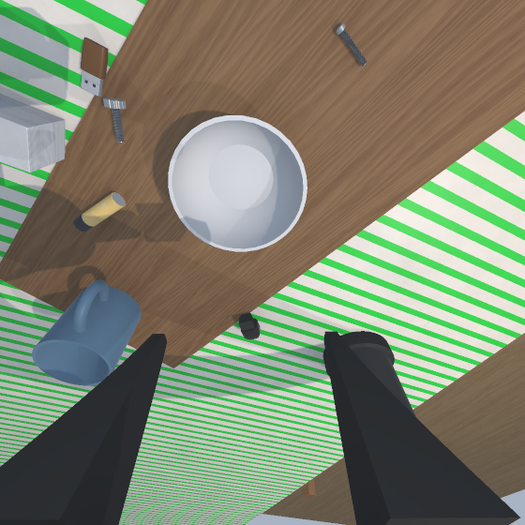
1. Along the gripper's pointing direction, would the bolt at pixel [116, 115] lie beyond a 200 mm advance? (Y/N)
N
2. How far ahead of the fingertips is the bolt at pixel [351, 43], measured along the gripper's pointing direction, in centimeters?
14.9 cm
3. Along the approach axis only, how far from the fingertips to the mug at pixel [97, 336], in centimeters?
9.1 cm
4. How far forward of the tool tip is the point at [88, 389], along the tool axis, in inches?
6.3 in
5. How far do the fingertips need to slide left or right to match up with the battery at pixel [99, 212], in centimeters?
13.6 cm to the left
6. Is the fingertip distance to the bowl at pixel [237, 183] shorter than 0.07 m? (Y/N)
N
